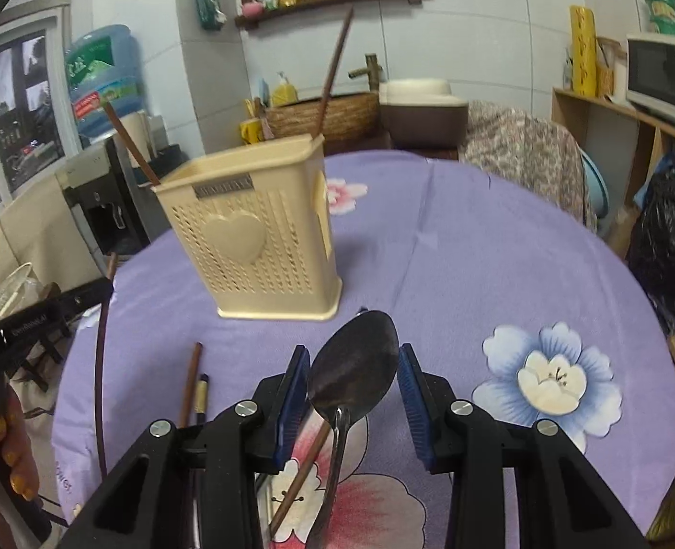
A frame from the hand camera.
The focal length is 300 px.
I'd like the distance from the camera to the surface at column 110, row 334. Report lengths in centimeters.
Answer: about 30.2 centimeters
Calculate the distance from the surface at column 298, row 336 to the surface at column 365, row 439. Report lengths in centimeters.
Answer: about 11.5 centimeters
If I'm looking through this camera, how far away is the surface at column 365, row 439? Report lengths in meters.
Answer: about 0.182 meters
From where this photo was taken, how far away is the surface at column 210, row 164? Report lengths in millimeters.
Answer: about 258 millimeters
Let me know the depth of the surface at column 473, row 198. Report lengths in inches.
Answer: about 16.4 inches
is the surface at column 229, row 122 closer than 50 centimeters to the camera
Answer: no
